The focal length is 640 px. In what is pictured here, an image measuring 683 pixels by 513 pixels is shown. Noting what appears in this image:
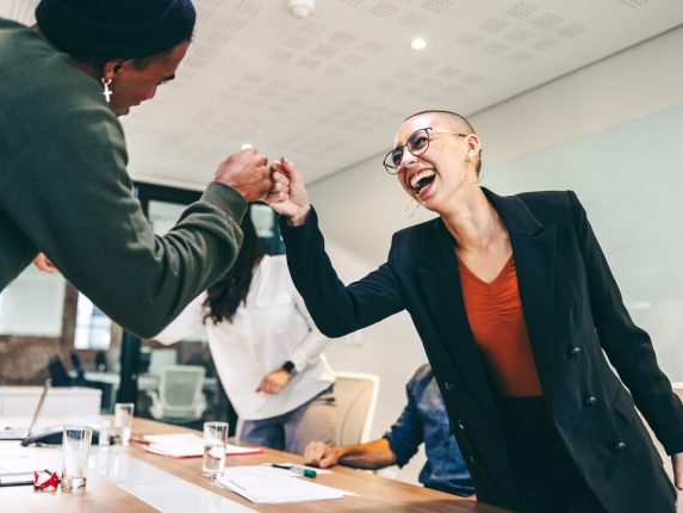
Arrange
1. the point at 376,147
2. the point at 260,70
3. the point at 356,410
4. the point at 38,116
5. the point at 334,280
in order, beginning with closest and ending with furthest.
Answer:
the point at 38,116, the point at 334,280, the point at 356,410, the point at 260,70, the point at 376,147

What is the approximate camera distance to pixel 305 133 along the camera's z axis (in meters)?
5.06

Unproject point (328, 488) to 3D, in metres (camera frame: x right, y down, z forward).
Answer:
(-0.03, 0.51, 1.40)

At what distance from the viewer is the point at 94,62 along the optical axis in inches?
37.8

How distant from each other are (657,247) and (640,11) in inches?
48.0

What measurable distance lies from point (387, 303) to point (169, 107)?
3467mm

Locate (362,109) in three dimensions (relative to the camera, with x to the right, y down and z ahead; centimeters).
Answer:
(15, -104, 453)

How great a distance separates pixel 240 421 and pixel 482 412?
1.56m

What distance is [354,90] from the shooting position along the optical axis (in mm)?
4207

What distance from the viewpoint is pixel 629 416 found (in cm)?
137

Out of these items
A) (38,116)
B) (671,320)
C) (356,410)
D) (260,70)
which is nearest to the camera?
(38,116)

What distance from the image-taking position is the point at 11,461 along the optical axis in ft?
4.99

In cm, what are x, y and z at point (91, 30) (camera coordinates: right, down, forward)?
(-35, -32, 90)

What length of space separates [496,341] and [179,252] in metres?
0.83

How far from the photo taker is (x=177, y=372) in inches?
249

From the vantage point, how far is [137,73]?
1.00 meters

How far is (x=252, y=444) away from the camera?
8.28ft

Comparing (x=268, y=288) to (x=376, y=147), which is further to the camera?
(x=376, y=147)

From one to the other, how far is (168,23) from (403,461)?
1.63 meters

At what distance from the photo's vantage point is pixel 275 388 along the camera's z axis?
8.18 ft

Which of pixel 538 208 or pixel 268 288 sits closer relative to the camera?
pixel 538 208

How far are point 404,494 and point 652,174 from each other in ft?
9.09

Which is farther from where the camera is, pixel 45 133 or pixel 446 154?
pixel 446 154
